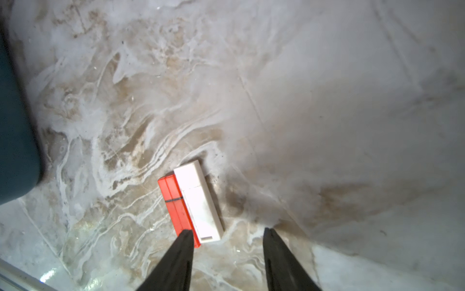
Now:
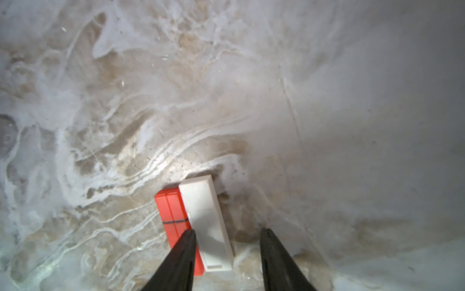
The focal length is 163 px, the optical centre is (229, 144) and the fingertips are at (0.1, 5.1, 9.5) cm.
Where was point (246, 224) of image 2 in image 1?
[230, 200]
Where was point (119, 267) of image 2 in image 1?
[138, 247]
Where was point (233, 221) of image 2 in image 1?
[220, 198]
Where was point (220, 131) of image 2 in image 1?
[201, 124]
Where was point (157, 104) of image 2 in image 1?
[156, 110]
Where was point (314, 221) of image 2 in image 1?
[285, 192]
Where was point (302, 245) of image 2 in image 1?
[279, 215]
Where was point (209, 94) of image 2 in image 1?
[190, 97]
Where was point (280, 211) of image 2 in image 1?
[256, 186]
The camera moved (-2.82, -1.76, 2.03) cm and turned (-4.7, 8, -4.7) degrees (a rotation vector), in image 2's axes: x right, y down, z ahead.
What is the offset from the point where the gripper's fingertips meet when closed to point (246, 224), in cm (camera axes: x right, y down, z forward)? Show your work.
Same point in image 1: (230, 200)
Lens distortion: small
With the camera's turn undone = (230, 200) rotated by (4.7, -8, 4.7) degrees = (203, 185)
Parallax in x = 203 − 246 = -43 px
Pixels from centre = 203 − 229 = -26 px
Depth = (focal length × move right − pixels from centre × move ahead) ÷ parallax = (163 × (-2.82) − (-26) × 2.03) ÷ (-43) = (-459.66 − (-52.78)) ÷ (-43) = -406.88 ÷ (-43) = 9.5 cm
Right of the camera ≈ 1.0 cm
Down from the camera ≈ 4.3 cm
From the fingertips = (right, down, depth) − fingertips = (1.0, 4.3, 9.5) − (0.1, 5.1, 9.5) = (0.9, -0.8, 0.0) cm
Between the fingers? yes
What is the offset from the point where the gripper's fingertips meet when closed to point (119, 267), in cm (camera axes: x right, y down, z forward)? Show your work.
Same point in image 1: (138, 247)
Lens distortion: small
With the camera's turn undone = (138, 247) rotated by (4.7, -8, 4.7) degrees = (102, 229)
Parallax in y = 229 − 267 = -38 px
Pixels from centre = 229 − 144 = 85 px
Depth = (focal length × move down − pixels from centre × move ahead) ÷ parallax = (163 × (-1.76) − 85 × 2.03) ÷ (-38) = (-286.88 − 172.55) ÷ (-38) = -459.43 ÷ (-38) = 12.1 cm
Right of the camera ≈ -8.1 cm
Down from the camera ≈ 8.5 cm
From the fingertips = (right, down, depth) − fingertips = (-8.1, 8.5, 12.1) − (0.1, 5.1, 9.5) = (-8.2, 3.4, 2.6) cm
Between the fingers? no
